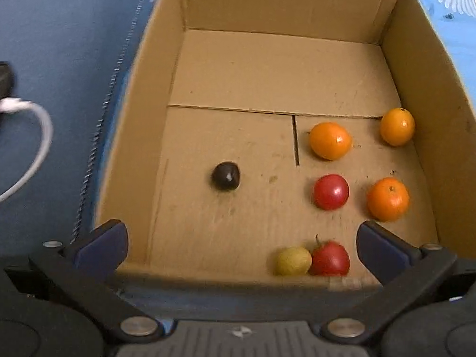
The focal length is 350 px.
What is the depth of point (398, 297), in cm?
6.7
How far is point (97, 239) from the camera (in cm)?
10.7
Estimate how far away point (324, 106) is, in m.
0.379
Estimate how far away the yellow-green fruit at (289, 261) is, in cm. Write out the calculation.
Actual size ≈ 3.1 cm
Opposite edges: (272, 262), (311, 260)
Size in pixels = sqrt((311 - 272)^2 + (262 - 260)^2) = 39 px
Depth = focal length * actual size / size in pixels = 350 * 3.1 / 39 = 27.8 cm
